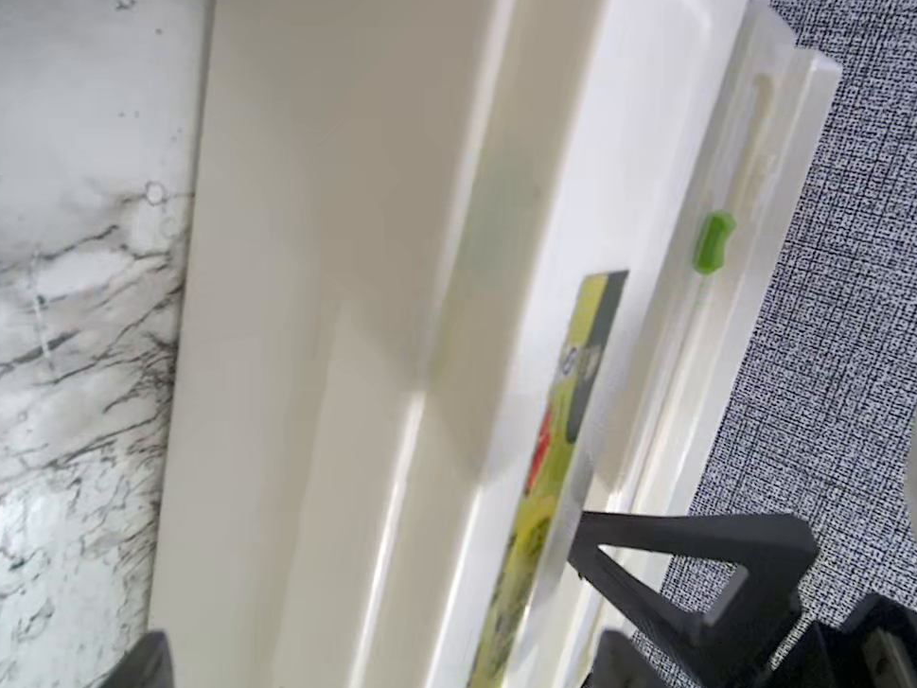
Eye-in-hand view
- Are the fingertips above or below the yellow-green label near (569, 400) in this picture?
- below
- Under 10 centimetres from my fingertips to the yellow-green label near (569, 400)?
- yes
